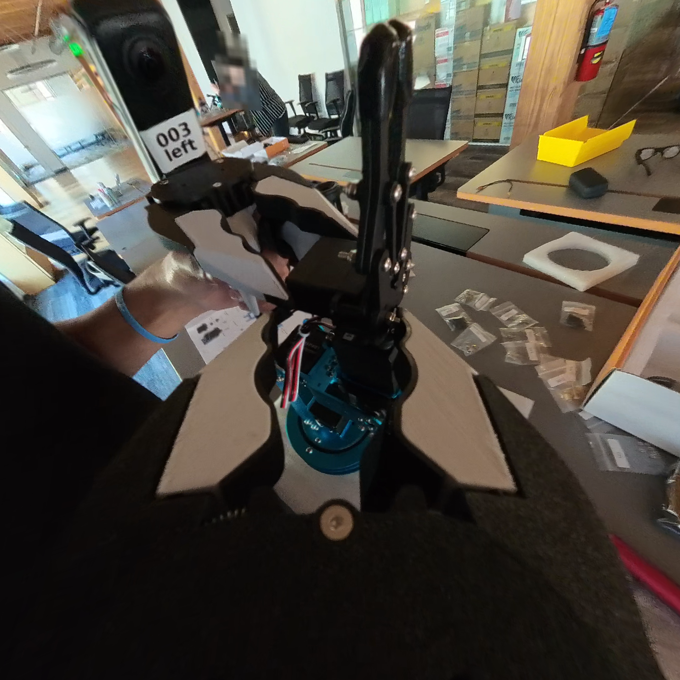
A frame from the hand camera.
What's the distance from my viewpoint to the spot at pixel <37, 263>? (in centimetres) approx. 366.5 cm
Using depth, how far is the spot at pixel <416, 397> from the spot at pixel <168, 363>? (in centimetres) approx. 255.5 cm
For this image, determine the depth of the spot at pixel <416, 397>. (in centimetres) approx. 8.3 cm
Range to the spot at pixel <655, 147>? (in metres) approx. 1.149 m
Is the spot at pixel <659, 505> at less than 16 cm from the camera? nope
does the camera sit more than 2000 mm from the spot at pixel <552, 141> nope
